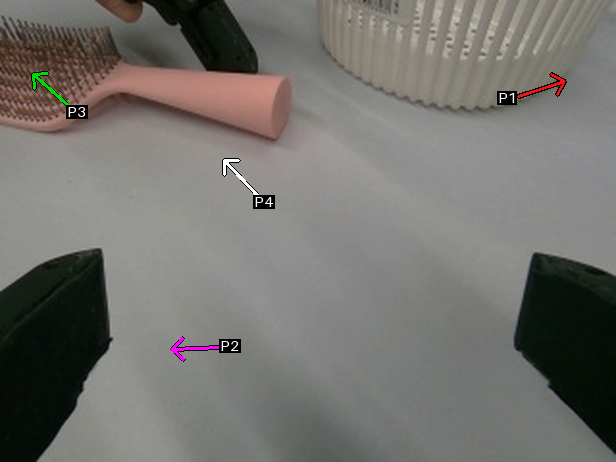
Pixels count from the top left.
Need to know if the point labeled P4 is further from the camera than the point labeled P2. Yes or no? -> yes
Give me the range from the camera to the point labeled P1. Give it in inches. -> 9.3
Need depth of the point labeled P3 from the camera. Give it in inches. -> 9.5
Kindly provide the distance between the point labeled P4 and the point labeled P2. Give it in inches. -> 3.9
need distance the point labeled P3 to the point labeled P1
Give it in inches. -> 12.1
